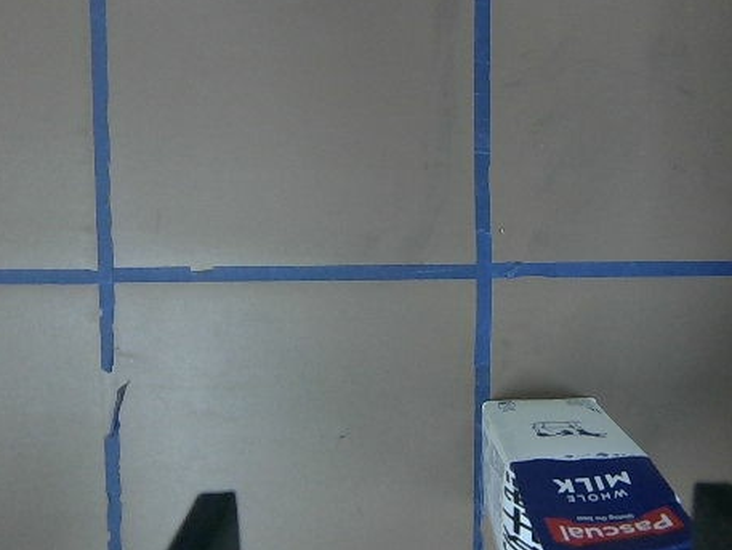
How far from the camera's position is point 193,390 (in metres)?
0.503

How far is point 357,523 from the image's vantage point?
1.678 feet

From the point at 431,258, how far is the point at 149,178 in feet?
0.620

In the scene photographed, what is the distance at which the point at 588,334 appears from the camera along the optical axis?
19.18 inches

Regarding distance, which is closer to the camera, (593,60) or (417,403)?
(593,60)

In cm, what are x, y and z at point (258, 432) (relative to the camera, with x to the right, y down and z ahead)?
(-7.1, 10.4, 50.5)

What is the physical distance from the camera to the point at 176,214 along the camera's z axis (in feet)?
1.599

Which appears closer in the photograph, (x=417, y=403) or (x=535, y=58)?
(x=535, y=58)

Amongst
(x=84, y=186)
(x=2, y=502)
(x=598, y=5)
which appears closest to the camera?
(x=598, y=5)

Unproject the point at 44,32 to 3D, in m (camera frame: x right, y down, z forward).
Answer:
(-0.204, -0.154, 0.475)

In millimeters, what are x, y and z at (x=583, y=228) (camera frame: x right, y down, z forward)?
(142, -30, 478)

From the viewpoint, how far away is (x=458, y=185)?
1.566 feet

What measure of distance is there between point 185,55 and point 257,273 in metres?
0.146

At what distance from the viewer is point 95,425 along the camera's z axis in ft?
1.672

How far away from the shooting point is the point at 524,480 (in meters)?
0.373

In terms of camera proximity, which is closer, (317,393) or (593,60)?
(593,60)

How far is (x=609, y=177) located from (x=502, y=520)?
22.3 cm

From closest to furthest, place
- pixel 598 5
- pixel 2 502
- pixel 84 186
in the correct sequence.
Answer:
pixel 598 5
pixel 84 186
pixel 2 502

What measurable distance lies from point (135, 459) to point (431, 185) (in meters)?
0.268

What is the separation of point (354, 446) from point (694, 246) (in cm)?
26.0

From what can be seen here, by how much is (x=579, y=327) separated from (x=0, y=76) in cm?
40.6

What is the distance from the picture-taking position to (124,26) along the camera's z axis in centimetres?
47.3

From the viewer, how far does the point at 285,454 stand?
19.96 inches
